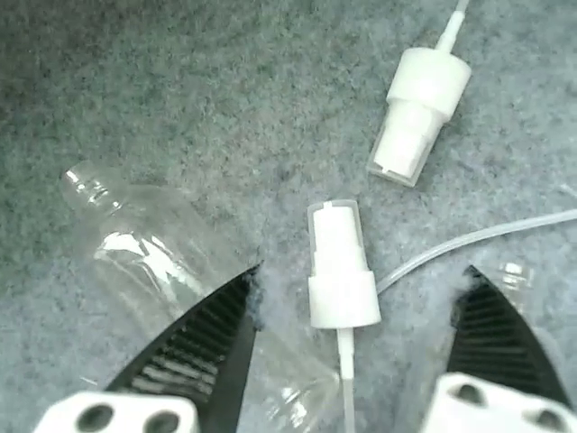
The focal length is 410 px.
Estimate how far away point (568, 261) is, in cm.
14.5
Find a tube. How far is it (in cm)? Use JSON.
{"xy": [560, 216], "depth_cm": 14.7}
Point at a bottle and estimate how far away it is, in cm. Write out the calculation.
Pixel: (160, 259)
Edges: (95, 271), (183, 197)
Size in the image = √((183 − 95)² + (271 − 197)²) = 115 px
True size ≈ 5.0 cm
Distance from the camera = focal length × true size ÷ size in the image = 410 × 5.0 ÷ 115 = 17.8 cm
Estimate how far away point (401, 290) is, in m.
0.154
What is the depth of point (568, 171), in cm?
14.7
